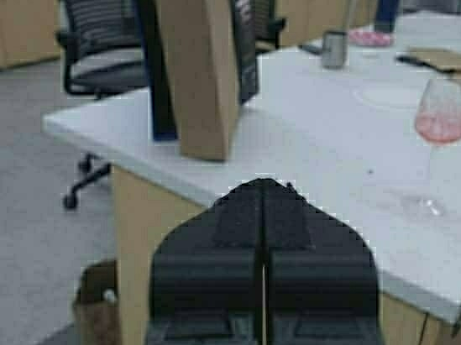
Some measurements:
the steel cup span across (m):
0.07
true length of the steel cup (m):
0.11
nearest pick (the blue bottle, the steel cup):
steel cup
